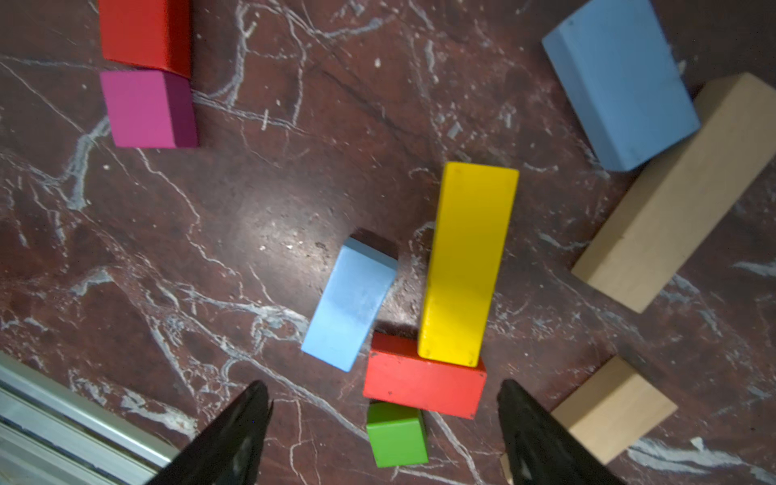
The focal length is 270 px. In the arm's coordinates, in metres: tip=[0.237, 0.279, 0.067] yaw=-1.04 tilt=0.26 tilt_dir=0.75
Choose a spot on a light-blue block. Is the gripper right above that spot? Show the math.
Light-blue block: pixel (348, 306)
Where the gripper would land: (389, 313)
Gap right in the image ≈ -0.019 m
Gap up in the image ≈ 0.010 m
Image right, in the arm's axes = (cos(yaw), sin(yaw)) = (cos(-1.04), sin(-1.04)) = (0.506, -0.862)
Image up, in the arm's axes = (-sin(yaw), cos(yaw)) = (0.862, 0.506)
Move = gap right · image right + gap up · image up = -0.019 · (0.506, -0.862) + 0.010 · (0.862, 0.506) = (-0.001, 0.021) m
Goal = tip + move = (0.237, 0.279) + (-0.001, 0.021) = (0.236, 0.300) m
Length of the move = √((-0.001)² + 0.021²) = 0.021 m
Lined up (within 0.02 m)? 0.021 ≥ 0.02, so no
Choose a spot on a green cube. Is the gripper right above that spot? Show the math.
Green cube: pixel (396, 435)
Where the gripper would land: (389, 313)
Gap right in the image ≈ 0.005 m
Gap up in the image ≈ -0.062 m
Image right, in the arm's axes = (cos(yaw), sin(yaw)) = (cos(-1.04), sin(-1.04)) = (0.506, -0.862)
Image up, in the arm's axes = (-sin(yaw), cos(yaw)) = (0.862, 0.506)
Move = gap right · image right + gap up · image up = 0.005 · (0.506, -0.862) + (-0.062) · (0.862, 0.506) = (-0.051, -0.036) m
Goal = tip + move = (0.237, 0.279) + (-0.051, -0.036) = (0.186, 0.243) m
Length of the move = √((-0.051)² + (-0.036)²) = 0.062 m
Lined up (within 0.02 m)? 0.062 ≥ 0.02, so no
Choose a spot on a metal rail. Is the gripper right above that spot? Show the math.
Metal rail: pixel (63, 419)
Where the gripper would land: (389, 313)
Gap right in the image ≈ -0.229 m
Gap up in the image ≈ -0.089 m
Image right, in the arm's axes = (cos(yaw), sin(yaw)) = (cos(-1.04), sin(-1.04)) = (0.506, -0.862)
Image up, in the arm's axes = (-sin(yaw), cos(yaw)) = (0.862, 0.506)
Move = gap right · image right + gap up · image up = -0.229 · (0.506, -0.862) + (-0.089) · (0.862, 0.506) = (-0.193, 0.152) m
Goal = tip + move = (0.237, 0.279) + (-0.193, 0.152) = (0.044, 0.431) m
Length of the move = √((-0.193)² + 0.152²) = 0.246 m
Lined up (within 0.02 m)? 0.246 ≥ 0.02, so no
